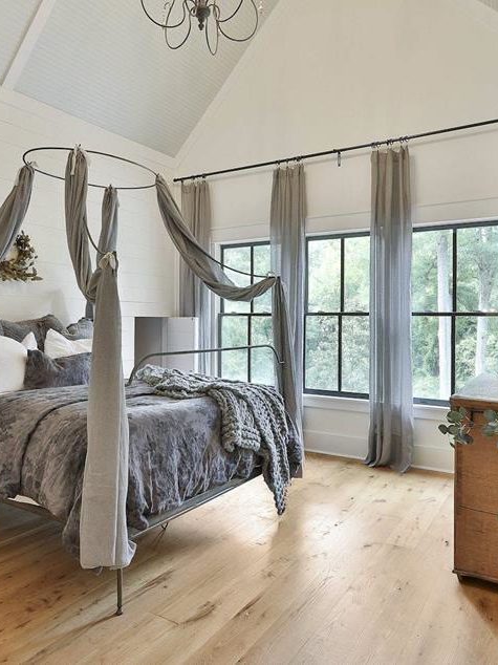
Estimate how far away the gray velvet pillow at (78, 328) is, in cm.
460.9
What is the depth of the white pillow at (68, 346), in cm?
421.1
